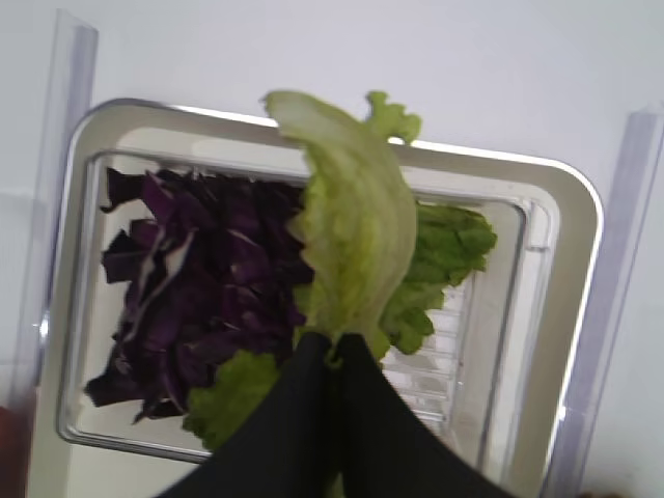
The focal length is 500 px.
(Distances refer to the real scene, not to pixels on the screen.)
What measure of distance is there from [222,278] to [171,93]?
100mm

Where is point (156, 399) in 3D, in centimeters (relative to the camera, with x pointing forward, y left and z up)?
(24.8, 8.7, -8.1)

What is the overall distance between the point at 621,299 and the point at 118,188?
24.9 centimetres

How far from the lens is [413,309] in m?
0.253

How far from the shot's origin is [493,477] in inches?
8.48

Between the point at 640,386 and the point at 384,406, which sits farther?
the point at 640,386

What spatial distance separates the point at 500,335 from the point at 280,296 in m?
0.104

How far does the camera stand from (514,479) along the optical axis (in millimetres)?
260

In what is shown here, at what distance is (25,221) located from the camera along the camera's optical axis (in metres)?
0.272

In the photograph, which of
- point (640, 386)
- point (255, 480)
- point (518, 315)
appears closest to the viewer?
point (255, 480)

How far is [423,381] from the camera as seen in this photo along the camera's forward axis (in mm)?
262

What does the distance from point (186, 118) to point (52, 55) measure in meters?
0.083

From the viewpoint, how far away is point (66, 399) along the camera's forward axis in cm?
27.0

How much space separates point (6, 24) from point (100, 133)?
8.1cm

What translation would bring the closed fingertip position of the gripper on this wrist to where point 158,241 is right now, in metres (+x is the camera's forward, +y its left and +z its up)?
(0.098, 0.075, 0.030)

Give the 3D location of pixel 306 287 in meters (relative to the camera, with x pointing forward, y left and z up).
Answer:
(0.242, 0.013, -0.026)

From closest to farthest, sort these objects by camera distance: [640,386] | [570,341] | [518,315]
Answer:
[518,315] < [570,341] < [640,386]

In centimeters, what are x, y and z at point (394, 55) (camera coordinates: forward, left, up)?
(25.4, -3.0, 8.9)

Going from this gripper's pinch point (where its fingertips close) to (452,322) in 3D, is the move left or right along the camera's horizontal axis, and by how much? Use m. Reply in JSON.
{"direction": "right", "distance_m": 0.060}

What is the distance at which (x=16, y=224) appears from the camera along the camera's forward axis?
0.894 ft

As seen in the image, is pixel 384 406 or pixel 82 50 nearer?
pixel 384 406

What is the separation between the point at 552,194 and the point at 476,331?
78 millimetres

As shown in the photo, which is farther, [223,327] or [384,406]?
[223,327]

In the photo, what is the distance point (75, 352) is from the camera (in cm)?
26.3

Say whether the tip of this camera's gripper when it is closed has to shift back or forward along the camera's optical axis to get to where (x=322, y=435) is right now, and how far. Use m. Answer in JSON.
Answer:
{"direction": "back", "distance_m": 0.028}

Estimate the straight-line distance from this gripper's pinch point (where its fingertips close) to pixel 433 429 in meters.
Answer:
0.168

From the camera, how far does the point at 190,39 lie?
0.260 m
